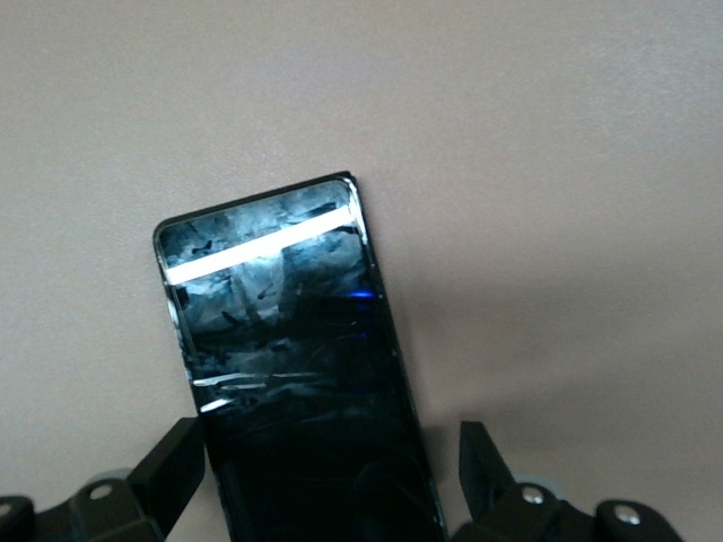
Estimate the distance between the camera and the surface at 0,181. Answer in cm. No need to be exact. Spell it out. Sixteen centimetres
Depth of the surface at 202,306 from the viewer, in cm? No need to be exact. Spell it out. Fifteen centimetres
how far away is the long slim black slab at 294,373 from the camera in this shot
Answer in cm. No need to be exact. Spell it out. Fifteen centimetres
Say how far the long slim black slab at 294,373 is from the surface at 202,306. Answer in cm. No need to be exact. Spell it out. Four centimetres
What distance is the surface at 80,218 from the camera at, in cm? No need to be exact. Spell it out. Sixteen centimetres
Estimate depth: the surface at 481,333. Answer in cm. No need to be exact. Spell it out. Sixteen centimetres
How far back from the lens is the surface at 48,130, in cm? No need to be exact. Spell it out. Sixteen centimetres
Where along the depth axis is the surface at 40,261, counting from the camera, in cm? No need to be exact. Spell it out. Sixteen centimetres
